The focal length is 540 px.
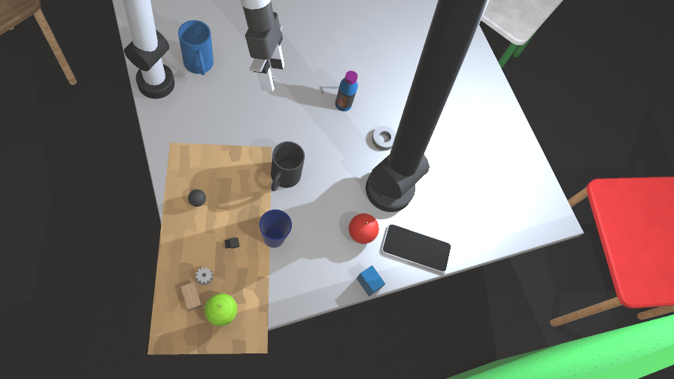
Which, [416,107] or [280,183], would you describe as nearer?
[416,107]

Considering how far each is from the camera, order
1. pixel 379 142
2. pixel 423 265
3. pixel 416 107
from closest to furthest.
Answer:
pixel 416 107, pixel 423 265, pixel 379 142

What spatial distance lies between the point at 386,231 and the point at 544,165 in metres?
0.48

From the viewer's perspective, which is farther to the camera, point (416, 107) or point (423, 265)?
point (423, 265)

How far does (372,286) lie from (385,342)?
2.881ft

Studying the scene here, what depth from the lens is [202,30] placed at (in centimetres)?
133.9

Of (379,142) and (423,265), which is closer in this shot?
(423,265)

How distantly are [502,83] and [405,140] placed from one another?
23.23 inches

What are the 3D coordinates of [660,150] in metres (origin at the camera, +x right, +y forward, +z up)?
(1.498, 2.520, 0.183)

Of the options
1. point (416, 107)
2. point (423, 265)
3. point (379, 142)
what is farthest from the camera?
point (379, 142)

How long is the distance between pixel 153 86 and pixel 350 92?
47.8 cm

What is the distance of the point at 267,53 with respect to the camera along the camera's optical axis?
3.113 feet

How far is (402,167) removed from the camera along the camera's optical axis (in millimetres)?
1154

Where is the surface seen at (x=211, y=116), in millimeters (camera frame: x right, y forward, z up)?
(-312, 1345, 182)

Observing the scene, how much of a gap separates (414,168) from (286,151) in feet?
1.02

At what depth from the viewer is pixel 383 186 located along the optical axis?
4.053ft

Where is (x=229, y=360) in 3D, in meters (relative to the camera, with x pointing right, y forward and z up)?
(-0.374, 1.882, -0.593)

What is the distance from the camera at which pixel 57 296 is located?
6.174ft

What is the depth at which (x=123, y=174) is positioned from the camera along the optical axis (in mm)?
2092

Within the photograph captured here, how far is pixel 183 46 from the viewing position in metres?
1.30

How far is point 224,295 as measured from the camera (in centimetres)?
112.6

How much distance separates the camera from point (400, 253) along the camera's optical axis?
1267 millimetres

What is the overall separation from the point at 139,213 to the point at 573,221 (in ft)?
4.91
